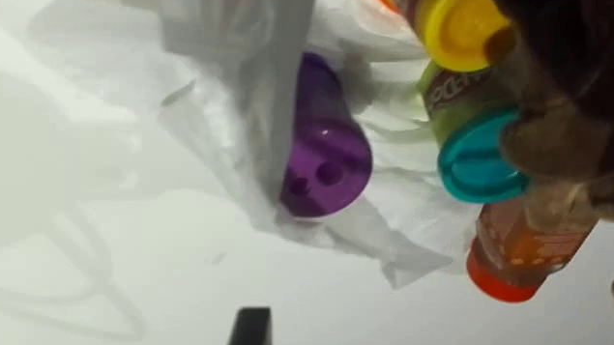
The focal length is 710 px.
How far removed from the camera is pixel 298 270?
1.322 feet

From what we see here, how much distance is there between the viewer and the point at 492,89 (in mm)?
286

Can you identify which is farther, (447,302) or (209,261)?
(447,302)

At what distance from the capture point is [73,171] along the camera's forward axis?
1.060 ft

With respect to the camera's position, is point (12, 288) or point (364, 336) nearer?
point (12, 288)

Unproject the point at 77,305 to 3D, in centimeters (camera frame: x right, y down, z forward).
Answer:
(-12.4, 7.3, 38.4)

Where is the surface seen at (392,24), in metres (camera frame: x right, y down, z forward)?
(0.035, -0.060, 0.295)

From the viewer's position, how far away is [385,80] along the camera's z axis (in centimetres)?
31.3

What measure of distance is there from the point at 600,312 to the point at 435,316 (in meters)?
0.14

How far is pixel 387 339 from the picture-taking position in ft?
1.57

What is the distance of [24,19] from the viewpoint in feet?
0.89

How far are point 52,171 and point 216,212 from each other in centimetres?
7.9

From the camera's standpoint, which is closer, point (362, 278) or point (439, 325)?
point (362, 278)

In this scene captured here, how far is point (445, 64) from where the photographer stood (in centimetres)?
24.9

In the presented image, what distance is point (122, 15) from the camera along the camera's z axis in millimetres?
275

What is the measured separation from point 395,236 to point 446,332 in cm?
21.1

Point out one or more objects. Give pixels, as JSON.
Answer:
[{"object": "jar", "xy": [535, 239]}]

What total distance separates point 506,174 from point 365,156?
0.07m
